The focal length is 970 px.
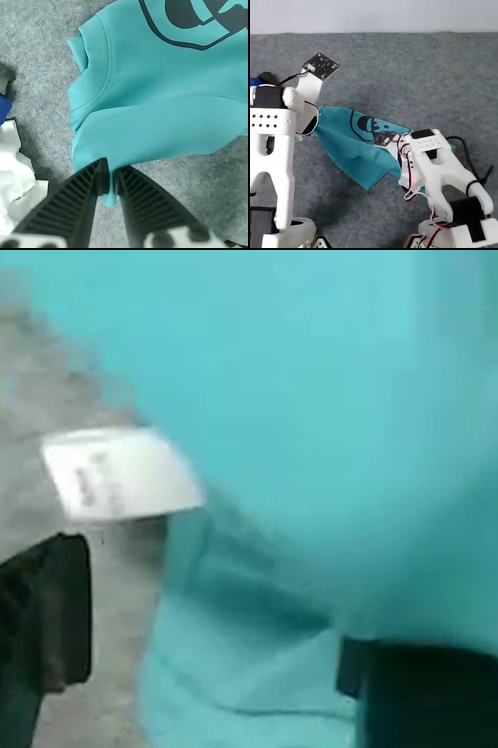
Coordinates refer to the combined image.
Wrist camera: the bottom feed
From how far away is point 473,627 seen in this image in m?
0.115

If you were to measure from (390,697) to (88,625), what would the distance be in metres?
0.042

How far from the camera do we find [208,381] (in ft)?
0.337

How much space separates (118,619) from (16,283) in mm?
53

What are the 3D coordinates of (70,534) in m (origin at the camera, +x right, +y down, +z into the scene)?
(-0.023, 0.005, 0.126)

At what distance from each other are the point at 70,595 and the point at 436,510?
0.046 metres

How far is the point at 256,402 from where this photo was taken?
10.4 centimetres

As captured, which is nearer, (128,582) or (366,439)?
(366,439)

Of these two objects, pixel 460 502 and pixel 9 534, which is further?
pixel 9 534

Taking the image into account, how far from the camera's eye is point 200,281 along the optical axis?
9.6 cm

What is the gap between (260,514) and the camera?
0.113 meters

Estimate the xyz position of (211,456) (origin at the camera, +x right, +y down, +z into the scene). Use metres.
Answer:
(-0.004, -0.005, 0.110)

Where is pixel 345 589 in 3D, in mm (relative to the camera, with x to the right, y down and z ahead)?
(11, 10, 117)

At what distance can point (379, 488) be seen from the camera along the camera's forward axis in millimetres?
108

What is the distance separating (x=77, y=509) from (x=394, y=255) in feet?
0.179

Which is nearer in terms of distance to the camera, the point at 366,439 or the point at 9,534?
the point at 366,439

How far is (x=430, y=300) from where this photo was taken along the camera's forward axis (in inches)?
3.71

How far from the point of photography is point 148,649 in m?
0.139

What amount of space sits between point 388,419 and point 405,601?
2.4cm

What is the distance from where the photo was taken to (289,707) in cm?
13.5
